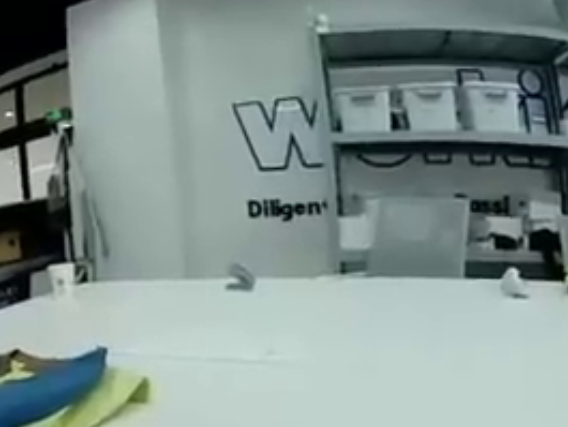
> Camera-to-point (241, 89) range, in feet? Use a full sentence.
Point (241, 89) has a depth from the camera of 9.6 feet.
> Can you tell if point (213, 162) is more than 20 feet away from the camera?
no
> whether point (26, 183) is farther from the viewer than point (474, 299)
yes
